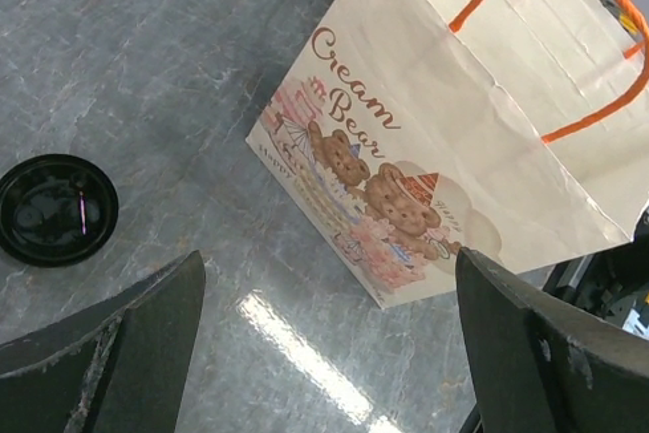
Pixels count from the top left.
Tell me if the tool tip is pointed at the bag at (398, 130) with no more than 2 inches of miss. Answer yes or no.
No.
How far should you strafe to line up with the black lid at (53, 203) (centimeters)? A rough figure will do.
To be in line with the black lid at (53, 203), the fingertips should slide 22 centimeters to the left.
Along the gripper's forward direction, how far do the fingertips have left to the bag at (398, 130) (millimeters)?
The approach depth from the fingertips to the bag at (398, 130) is about 161 millimeters.
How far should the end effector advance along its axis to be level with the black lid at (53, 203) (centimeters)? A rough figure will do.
Along the gripper's pointing direction, the black lid at (53, 203) lies ahead of the fingertips by 18 centimeters.
